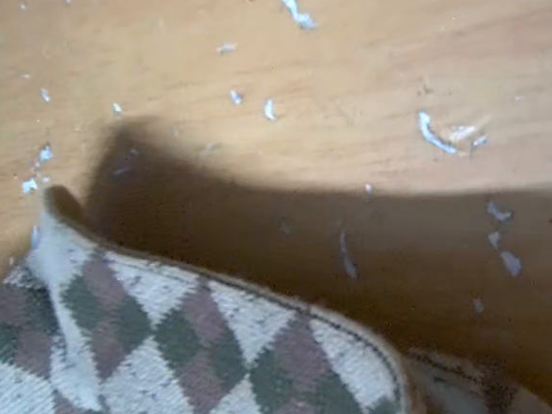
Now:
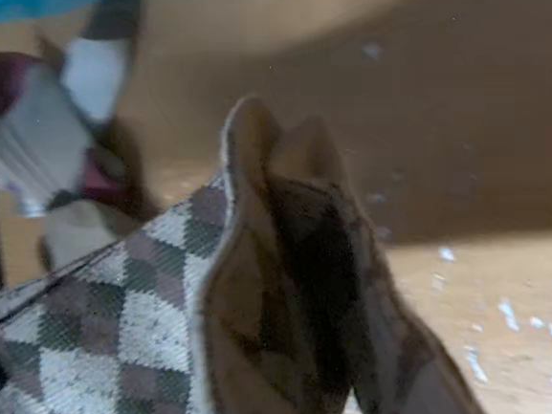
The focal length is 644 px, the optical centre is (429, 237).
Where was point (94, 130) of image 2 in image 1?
out of view
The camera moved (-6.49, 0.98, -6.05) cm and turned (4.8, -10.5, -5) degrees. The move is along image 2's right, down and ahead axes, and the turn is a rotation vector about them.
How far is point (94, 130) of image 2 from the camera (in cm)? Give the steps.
In image 1: out of view, so can't triangulate
Depth ≈ 44.4 cm
